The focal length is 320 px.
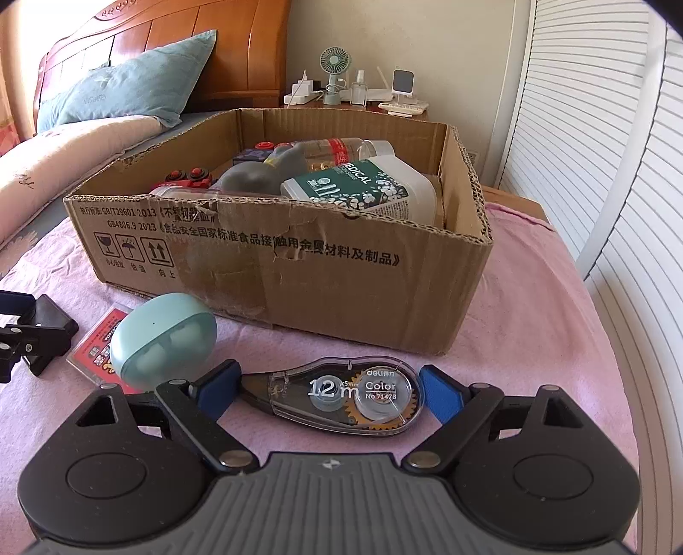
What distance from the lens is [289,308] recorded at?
159mm

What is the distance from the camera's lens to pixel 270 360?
161mm

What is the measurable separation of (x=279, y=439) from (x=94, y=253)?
0.581 feet

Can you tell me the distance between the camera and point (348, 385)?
5.07 inches

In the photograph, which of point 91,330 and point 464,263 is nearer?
point 464,263

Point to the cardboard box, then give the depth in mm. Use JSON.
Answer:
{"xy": [298, 265], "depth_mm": 138}

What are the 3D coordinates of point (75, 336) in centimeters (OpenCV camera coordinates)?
(-17.7, 3.0, 16.3)

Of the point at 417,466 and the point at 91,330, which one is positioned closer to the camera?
the point at 417,466

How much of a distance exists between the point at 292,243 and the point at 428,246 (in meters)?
0.056

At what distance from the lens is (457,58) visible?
0.844 m

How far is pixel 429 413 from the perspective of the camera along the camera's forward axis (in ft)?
0.422

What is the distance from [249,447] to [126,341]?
76 millimetres

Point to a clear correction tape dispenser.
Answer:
[341,394]

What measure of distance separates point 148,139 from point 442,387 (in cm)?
97.7

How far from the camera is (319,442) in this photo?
12.4 cm

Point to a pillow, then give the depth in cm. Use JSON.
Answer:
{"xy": [127, 91], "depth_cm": 71.4}

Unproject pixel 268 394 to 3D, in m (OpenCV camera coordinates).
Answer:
(-0.027, 0.043, 0.129)

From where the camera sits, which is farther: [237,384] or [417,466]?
[237,384]

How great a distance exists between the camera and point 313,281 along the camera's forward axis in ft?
0.466

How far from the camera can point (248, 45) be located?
802 mm

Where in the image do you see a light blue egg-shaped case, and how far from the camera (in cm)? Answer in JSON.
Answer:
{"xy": [164, 341], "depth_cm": 12.9}
